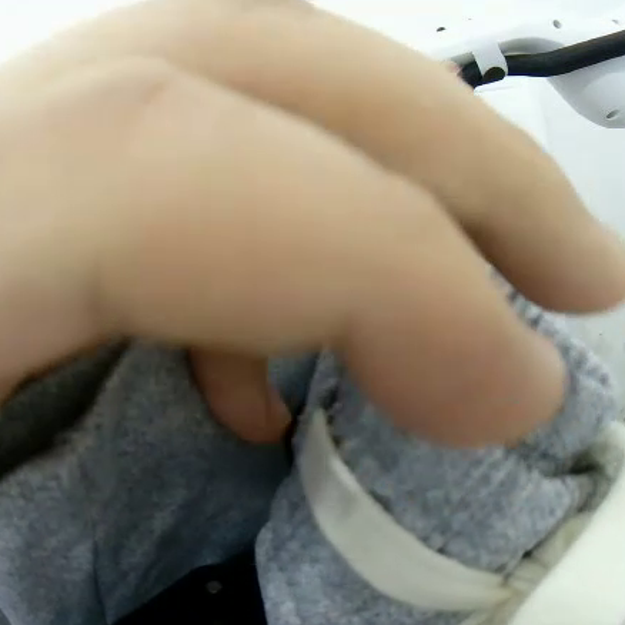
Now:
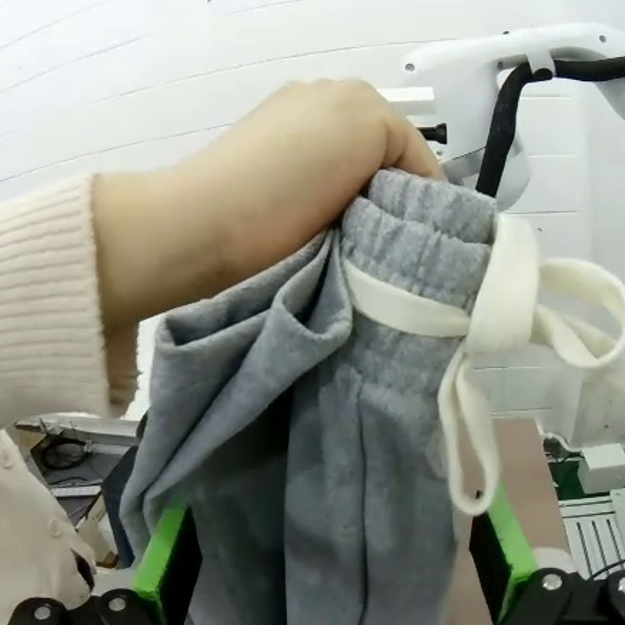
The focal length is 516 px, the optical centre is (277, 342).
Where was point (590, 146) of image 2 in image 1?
[546, 135]
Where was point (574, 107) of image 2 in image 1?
[525, 98]
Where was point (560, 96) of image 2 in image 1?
[510, 88]
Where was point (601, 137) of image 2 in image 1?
[556, 124]
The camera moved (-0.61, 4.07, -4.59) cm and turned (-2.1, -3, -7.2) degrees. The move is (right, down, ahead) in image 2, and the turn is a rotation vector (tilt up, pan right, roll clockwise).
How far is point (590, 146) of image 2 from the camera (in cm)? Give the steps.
Same point in image 1: (546, 135)
Lens distortion: too large to triangulate
Estimated depth ≈ 134.7 cm
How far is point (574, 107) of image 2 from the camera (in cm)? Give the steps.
Same point in image 1: (525, 98)
Lens distortion: too large to triangulate
Estimated depth ≈ 130.8 cm
